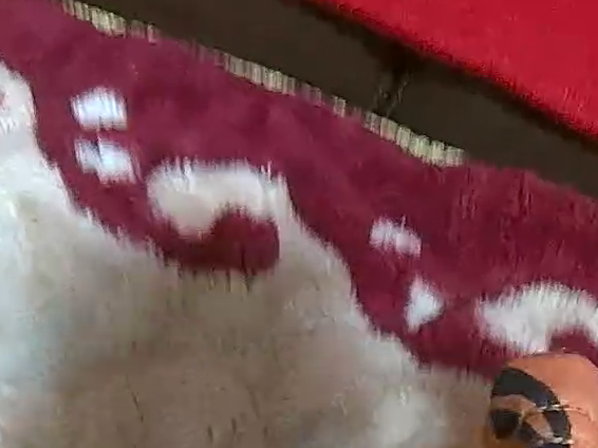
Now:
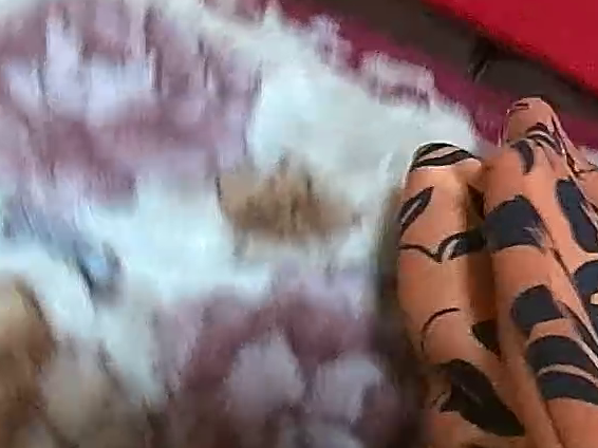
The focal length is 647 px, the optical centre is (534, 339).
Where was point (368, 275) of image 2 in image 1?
out of view
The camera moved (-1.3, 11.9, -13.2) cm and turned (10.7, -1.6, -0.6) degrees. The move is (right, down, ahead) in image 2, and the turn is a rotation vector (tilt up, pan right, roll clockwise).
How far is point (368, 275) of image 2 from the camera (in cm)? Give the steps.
In image 1: out of view, so can't triangulate
Estimated depth ≈ 21.1 cm
